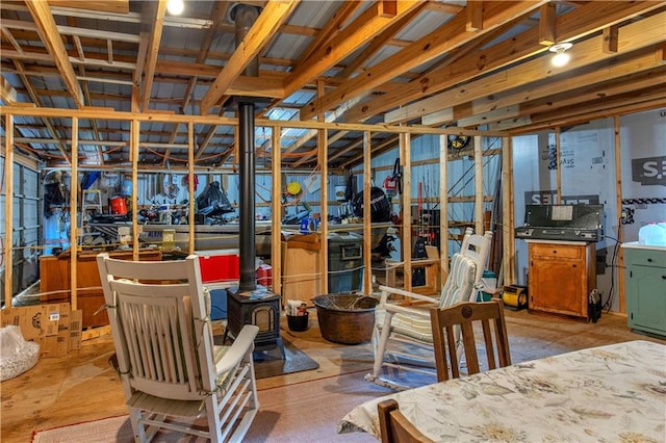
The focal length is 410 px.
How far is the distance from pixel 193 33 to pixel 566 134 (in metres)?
4.71

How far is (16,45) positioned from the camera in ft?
10.8

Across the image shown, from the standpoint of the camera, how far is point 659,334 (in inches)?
160

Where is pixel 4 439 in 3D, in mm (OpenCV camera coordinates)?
(-1901, 1262, 2379)

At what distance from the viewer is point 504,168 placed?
19.7 ft

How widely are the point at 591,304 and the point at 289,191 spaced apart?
4664 millimetres

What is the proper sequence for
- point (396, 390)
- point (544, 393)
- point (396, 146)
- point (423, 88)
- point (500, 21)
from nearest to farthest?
point (544, 393) < point (500, 21) < point (396, 390) < point (423, 88) < point (396, 146)

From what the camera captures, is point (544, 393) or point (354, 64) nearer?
point (544, 393)

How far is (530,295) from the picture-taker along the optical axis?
5129 mm

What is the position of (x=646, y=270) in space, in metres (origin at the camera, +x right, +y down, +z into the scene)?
(3.14, 0.49, 4.11)

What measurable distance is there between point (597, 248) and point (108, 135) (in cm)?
807

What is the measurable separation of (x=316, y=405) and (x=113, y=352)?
2.16 meters

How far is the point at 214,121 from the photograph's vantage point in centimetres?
460

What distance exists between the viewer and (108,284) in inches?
78.6

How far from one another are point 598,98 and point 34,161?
947cm

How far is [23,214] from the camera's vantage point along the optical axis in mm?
7332

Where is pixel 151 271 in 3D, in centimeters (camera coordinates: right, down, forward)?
(-84, 23, 191)

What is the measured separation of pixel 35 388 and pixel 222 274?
2.20m

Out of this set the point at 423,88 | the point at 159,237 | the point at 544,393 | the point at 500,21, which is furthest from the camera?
the point at 159,237

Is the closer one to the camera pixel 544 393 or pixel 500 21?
pixel 544 393

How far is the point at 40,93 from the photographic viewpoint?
4.90 m

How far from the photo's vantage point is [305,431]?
244 cm

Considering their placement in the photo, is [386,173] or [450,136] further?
[386,173]
